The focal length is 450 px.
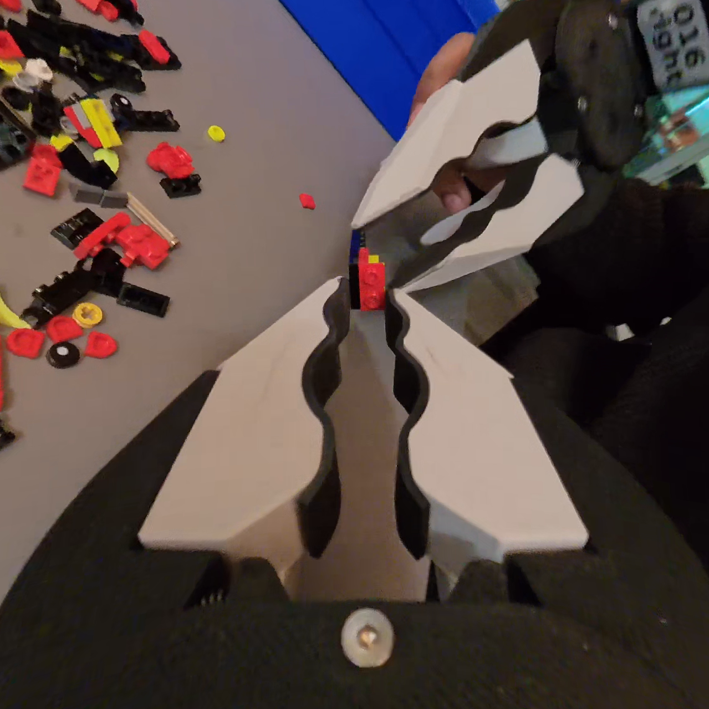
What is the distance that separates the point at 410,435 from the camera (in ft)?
0.269

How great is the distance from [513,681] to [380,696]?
14mm

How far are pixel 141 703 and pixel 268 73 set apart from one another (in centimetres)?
31.8

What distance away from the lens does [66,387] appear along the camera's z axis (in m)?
0.137

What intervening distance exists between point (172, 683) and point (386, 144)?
37.9 centimetres

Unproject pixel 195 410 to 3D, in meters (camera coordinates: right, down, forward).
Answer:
(-0.030, 0.011, 0.088)

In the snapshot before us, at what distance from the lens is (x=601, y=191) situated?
19.6 cm

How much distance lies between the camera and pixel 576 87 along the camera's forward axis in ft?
0.576

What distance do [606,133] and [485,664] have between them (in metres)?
0.215

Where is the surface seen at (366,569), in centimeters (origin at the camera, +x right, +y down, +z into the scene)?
(0.5, 8.7, 18.6)

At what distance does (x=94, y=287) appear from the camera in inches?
5.92

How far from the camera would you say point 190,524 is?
0.225 ft

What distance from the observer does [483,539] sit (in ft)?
0.215

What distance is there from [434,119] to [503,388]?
11.0 cm

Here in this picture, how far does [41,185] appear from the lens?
0.151 meters

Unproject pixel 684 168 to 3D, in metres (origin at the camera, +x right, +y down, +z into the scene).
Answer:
(2.919, -1.649, 3.726)

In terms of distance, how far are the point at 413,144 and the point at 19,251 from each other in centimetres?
13.2

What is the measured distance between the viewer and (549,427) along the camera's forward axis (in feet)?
0.269
